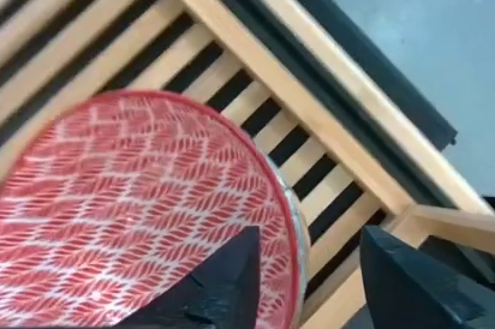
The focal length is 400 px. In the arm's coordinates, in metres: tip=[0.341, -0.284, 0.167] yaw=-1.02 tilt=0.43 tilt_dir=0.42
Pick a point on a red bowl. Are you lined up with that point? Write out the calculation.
Red bowl: pixel (131, 181)
Where the gripper would land: (283, 224)
Gap right in the picture ≈ -0.067 m
Gap up in the picture ≈ 0.021 m
Picture right, in the arm's axes = (cos(yaw), sin(yaw)) = (cos(-1.02), sin(-1.02)) = (0.523, -0.852)
Picture up, in the arm's axes = (-sin(yaw), cos(yaw)) = (0.852, 0.523)
Move = gap right × picture right + gap up × picture up = -0.067 × (0.523, -0.852) + 0.021 × (0.852, 0.523) = (-0.017, 0.068) m
Goal = tip + move = (0.341, -0.284) + (-0.017, 0.068) = (0.324, -0.216) m
Length of the move = √((-0.017)² + 0.068²) = 0.070 m
Lined up (within 0.02 m)? 0.070 ≥ 0.02, so no
